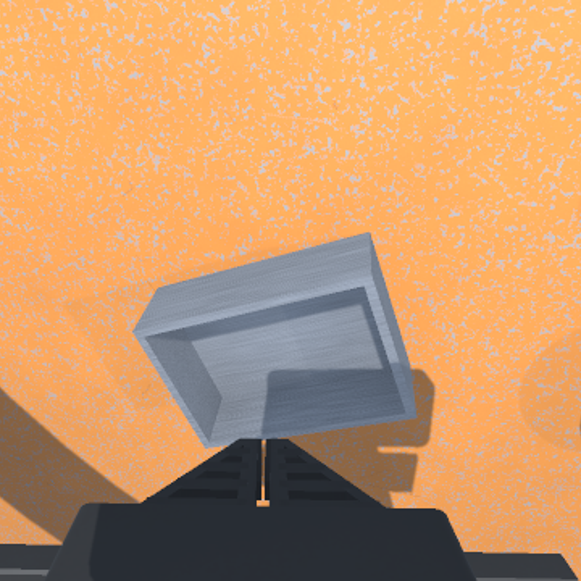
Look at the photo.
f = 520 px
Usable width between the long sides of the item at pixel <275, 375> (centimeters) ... 6.6
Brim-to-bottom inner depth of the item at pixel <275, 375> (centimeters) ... 3.0
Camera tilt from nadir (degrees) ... 34
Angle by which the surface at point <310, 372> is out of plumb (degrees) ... 89
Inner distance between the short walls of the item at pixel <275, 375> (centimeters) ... 9.4
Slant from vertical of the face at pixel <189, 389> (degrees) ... 0
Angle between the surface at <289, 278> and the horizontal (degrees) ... 90
